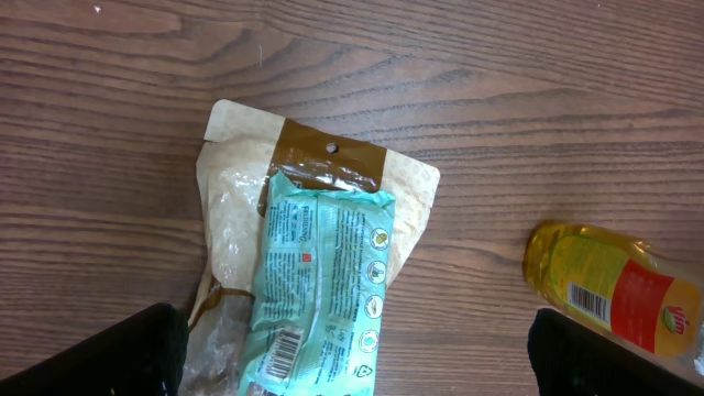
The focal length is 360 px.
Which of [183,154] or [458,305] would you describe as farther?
[458,305]

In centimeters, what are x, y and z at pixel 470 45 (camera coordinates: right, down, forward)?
(8.0, -10.4, 24.2)

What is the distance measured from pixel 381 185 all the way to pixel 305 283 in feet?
0.26

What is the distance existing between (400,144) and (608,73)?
16.8 centimetres

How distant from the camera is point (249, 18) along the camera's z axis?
21.7 cm

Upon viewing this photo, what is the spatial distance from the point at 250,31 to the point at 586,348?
0.743ft

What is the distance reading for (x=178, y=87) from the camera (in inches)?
8.48

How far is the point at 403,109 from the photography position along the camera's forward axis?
0.790ft

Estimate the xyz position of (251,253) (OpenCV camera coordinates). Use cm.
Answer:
(-5.9, 3.2, 20.7)

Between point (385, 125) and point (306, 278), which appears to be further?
point (385, 125)

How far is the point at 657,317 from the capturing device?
18.5cm

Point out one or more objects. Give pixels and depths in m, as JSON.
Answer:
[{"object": "oil bottle", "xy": [611, 293], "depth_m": 0.204}]

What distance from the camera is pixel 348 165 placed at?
0.743 ft

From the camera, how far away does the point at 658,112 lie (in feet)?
0.90

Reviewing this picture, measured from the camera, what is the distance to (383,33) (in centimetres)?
23.1

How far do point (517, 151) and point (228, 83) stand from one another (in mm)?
204

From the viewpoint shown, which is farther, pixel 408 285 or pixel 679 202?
pixel 679 202

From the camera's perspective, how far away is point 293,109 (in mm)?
229
